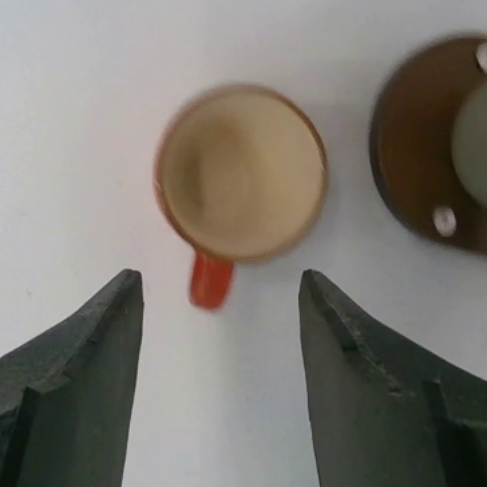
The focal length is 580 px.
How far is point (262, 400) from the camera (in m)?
0.272
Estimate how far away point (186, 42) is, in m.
0.255
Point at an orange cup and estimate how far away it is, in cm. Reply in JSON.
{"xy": [241, 178], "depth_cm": 25.7}
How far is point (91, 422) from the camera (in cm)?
8.8
